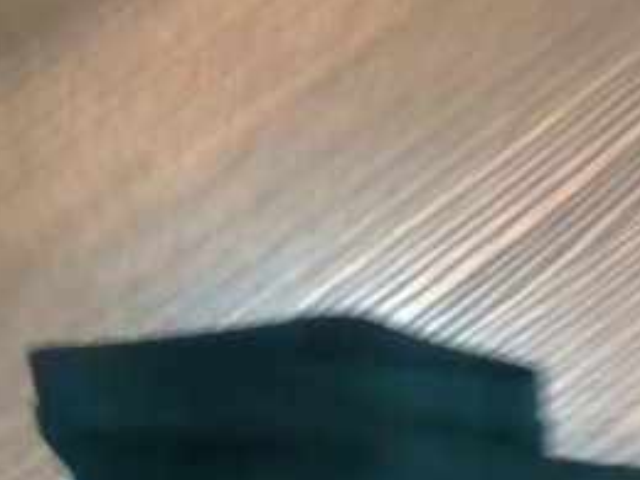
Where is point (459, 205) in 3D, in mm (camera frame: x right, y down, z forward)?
(43, -10, 259)

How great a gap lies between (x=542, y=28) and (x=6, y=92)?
0.184m

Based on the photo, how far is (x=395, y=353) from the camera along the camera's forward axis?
24.0 cm

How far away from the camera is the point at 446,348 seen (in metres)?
0.241

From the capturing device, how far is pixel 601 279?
250 millimetres

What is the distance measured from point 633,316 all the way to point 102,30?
0.199m

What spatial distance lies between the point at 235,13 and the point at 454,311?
0.424 feet

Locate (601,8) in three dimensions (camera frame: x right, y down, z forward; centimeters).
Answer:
(9.4, -7.7, 28.7)

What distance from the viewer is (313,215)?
0.257m

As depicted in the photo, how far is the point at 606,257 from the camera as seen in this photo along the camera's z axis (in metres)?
0.253

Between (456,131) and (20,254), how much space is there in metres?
0.147

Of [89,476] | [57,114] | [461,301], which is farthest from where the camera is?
[57,114]

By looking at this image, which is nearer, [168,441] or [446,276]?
[168,441]

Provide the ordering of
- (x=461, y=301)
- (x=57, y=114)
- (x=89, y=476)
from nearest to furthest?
(x=89, y=476)
(x=461, y=301)
(x=57, y=114)

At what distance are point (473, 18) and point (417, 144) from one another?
5.2 cm

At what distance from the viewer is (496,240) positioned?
25.5cm

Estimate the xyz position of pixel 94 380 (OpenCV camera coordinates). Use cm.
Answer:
(-6.9, 4.3, 23.6)

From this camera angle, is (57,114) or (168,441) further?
(57,114)

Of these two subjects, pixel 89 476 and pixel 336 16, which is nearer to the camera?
pixel 89 476

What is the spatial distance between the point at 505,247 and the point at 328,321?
6.0 centimetres

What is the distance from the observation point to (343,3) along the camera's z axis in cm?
28.8

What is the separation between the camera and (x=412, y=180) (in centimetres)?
26.2

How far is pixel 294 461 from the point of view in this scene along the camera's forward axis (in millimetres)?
228
